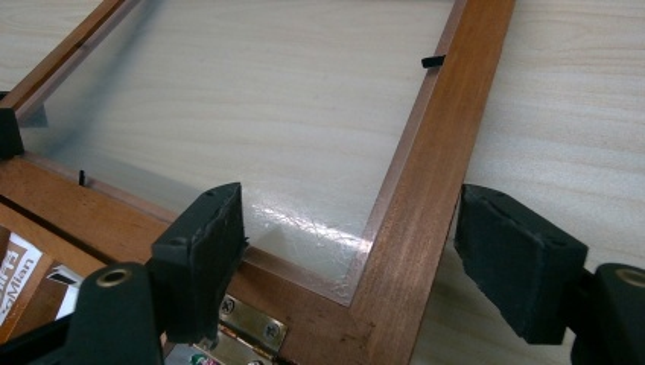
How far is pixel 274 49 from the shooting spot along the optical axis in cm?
19.4

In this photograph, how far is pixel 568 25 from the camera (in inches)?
5.55

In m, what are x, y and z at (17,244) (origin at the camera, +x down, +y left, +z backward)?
(0.029, 0.141, -0.152)

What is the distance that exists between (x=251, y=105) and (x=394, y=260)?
0.129m

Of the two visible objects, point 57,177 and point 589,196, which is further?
point 57,177

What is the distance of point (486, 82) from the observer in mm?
110

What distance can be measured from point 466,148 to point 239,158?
11.5 centimetres

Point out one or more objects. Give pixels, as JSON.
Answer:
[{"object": "white packet", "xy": [17, 285]}]

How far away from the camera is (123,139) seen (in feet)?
0.692

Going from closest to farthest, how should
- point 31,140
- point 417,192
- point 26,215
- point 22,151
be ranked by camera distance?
point 417,192, point 26,215, point 22,151, point 31,140

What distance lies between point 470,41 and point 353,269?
0.320ft

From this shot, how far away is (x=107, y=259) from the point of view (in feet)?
0.379

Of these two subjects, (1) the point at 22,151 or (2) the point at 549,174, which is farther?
(1) the point at 22,151

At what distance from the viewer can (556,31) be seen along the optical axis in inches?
5.59

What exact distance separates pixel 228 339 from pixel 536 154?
0.127 meters

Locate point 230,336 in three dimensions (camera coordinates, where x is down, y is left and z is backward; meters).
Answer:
(0.042, 0.025, -0.089)

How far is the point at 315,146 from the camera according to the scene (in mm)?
162

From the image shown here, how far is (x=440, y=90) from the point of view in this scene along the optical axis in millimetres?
113
